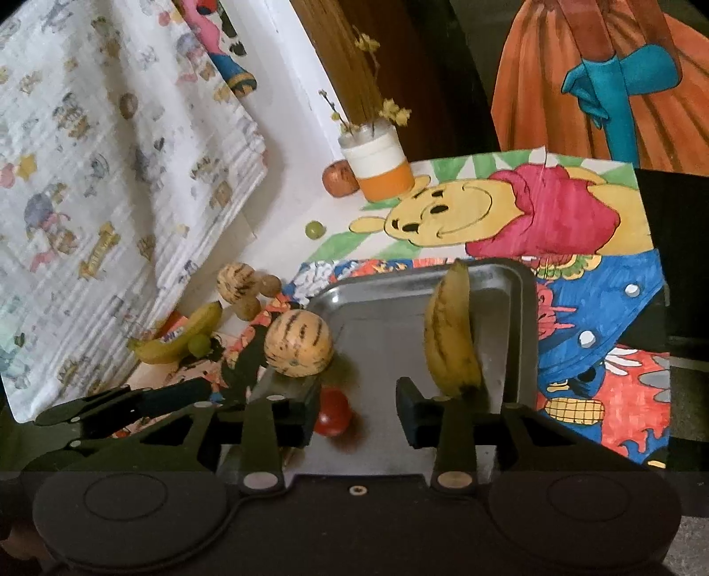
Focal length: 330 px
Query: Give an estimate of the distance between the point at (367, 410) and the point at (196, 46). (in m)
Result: 0.50 meters
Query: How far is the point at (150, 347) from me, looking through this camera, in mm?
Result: 343 millimeters
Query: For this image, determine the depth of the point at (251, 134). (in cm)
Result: 42 centimeters
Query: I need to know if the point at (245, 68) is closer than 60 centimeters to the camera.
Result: yes
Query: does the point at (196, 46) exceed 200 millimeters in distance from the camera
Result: yes
